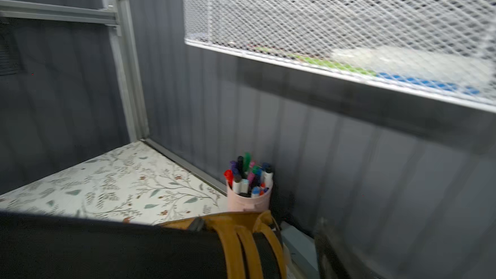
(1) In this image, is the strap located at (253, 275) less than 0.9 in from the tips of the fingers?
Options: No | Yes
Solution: No
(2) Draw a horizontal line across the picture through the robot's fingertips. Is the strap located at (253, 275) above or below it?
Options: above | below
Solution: below
